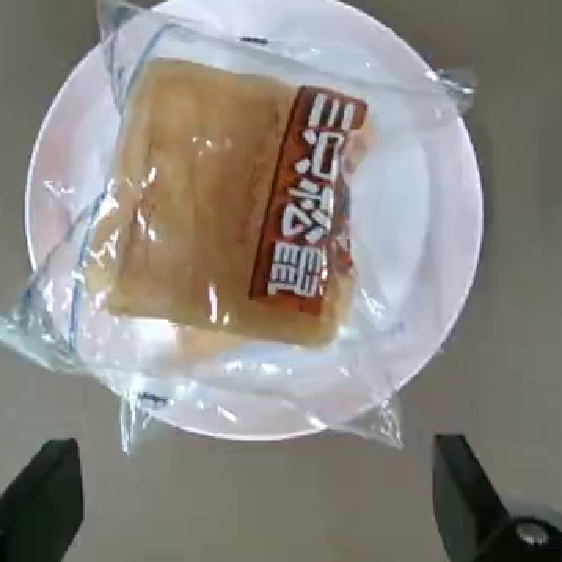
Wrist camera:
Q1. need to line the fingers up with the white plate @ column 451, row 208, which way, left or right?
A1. right

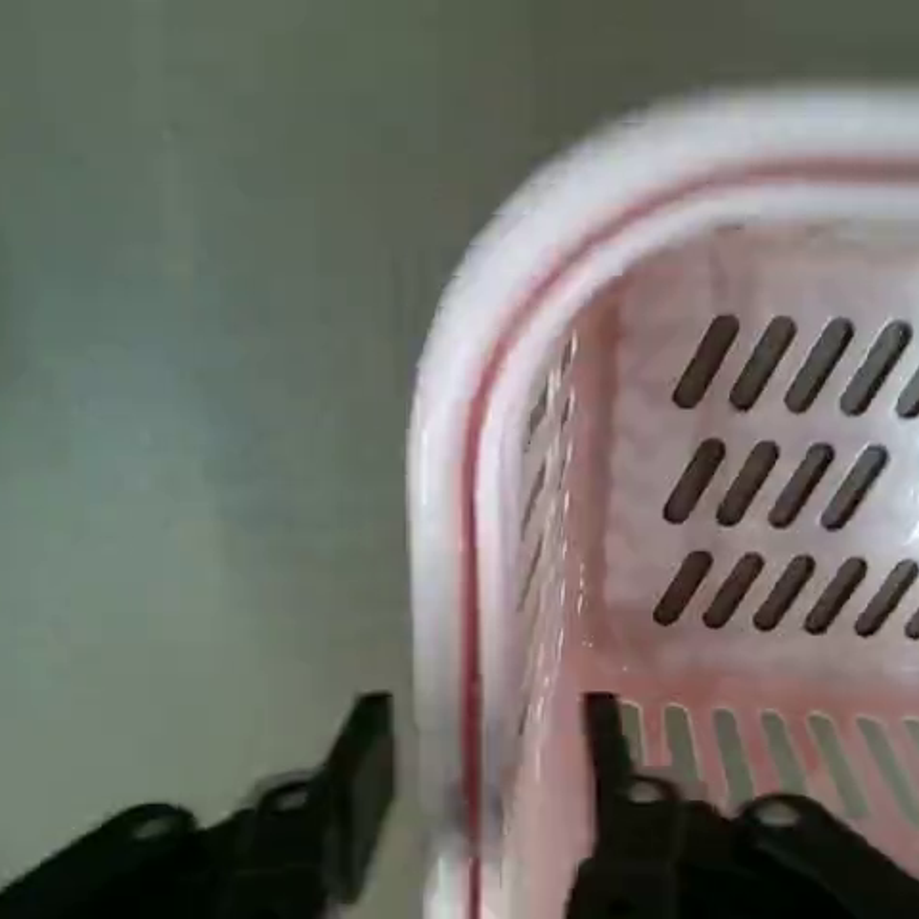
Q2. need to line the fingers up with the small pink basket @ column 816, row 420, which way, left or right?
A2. right

